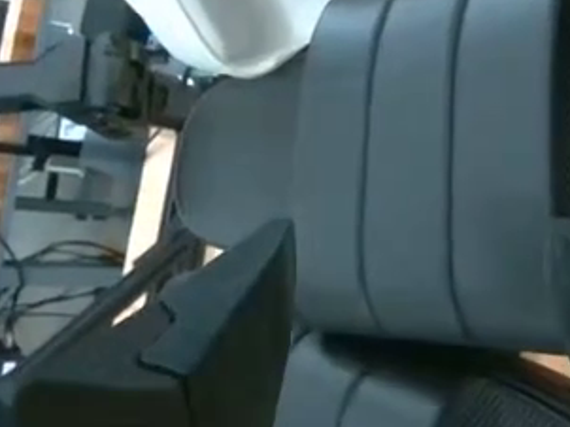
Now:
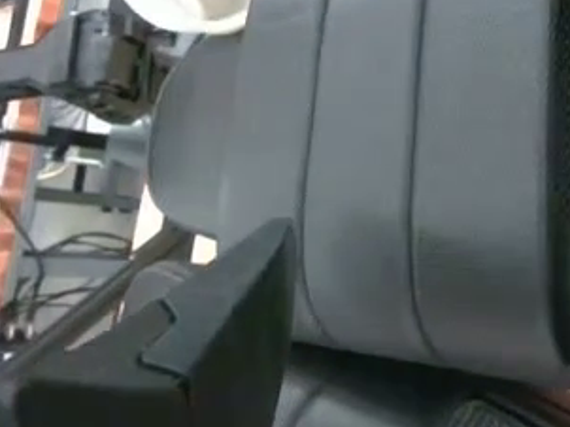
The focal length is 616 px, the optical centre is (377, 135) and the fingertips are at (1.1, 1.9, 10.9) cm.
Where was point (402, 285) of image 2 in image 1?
[443, 282]
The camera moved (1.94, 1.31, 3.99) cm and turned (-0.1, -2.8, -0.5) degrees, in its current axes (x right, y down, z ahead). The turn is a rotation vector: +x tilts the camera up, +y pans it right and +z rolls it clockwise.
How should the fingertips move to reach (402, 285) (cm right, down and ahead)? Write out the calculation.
In image 1: (443, 282)
Lens distortion: small
Without the rotation = (443, 282) rotated by (0.1, 2.8, 0.5) degrees = (472, 283)
Disparity in x = 472 - 402 = 70 px
Pixels from centre = 472 - 377 = 95 px
Depth = (focal length · move right - pixels from centre · move ahead) / disparity = (616 · 1.94 - 95 · 3.99) / 70 = (1195.04 - 379.05) / 70 = 815.99 / 70 = 11.7 cm
Right of the camera = (x - centre x) · depth / focal length = (402 - 377) · 11.7 / 616 = 0.5 cm
Down from the camera = (y - centre y) · depth / focal length = (285 - 135) · 11.7 / 616 = 2.8 cm
From the fingertips = (right, down, depth) - fingertips = (0.5, 2.8, 11.7) - (1.1, 1.9, 10.9) = (-0.6, 0.9, 0.8) cm
Between the fingers? maybe
